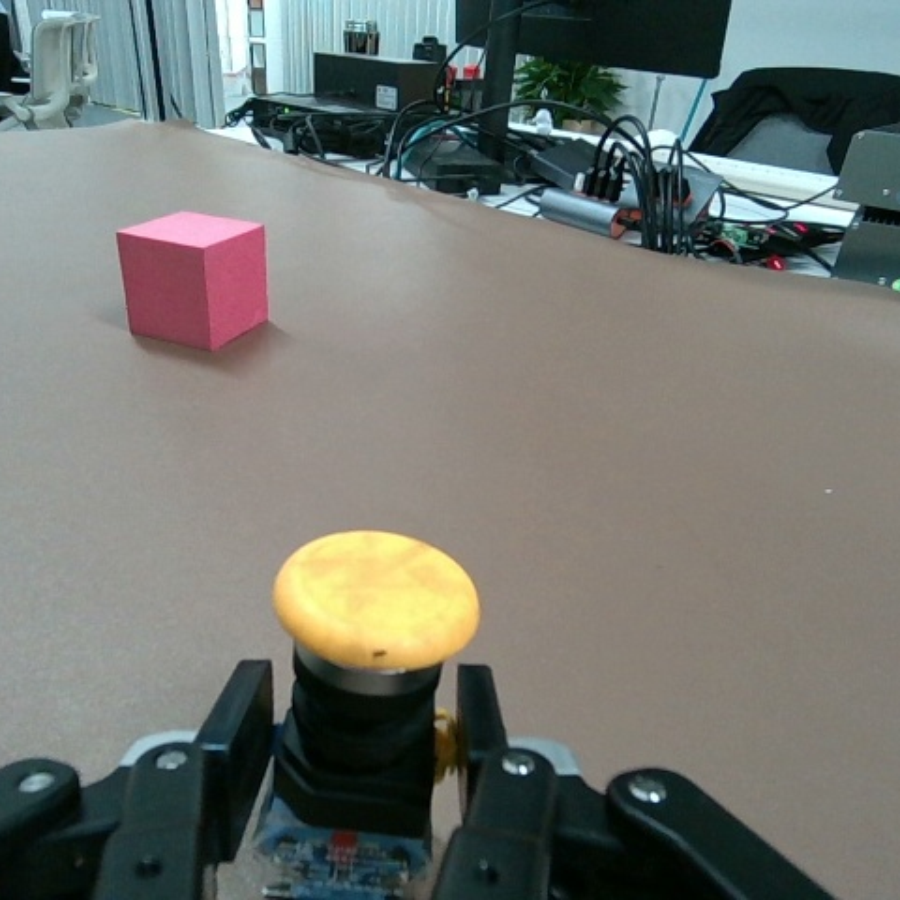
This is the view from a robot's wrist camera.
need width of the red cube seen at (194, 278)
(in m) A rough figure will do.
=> 0.08 meters.
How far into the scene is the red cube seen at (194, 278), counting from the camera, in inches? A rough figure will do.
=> 15 inches.
